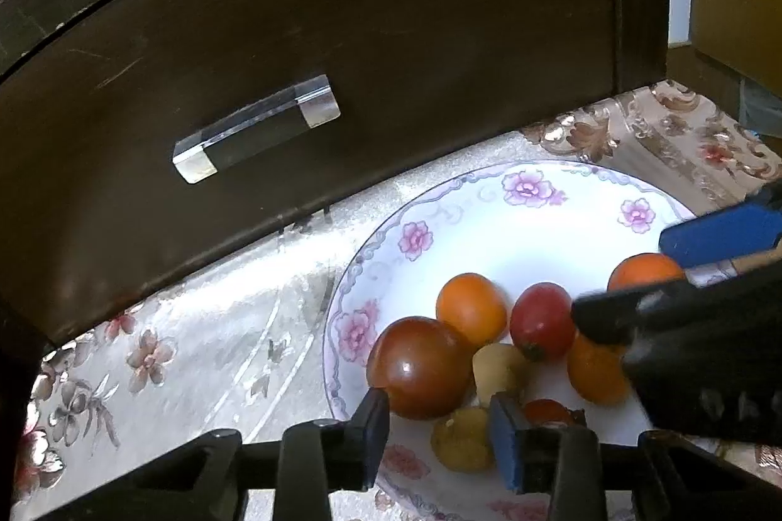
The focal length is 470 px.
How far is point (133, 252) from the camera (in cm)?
24.3
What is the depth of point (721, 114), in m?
0.274
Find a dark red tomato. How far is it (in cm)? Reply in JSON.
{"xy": [544, 331], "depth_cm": 18.1}
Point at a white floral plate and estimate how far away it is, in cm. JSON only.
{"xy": [544, 220], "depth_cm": 23.3}
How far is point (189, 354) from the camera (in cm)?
24.4
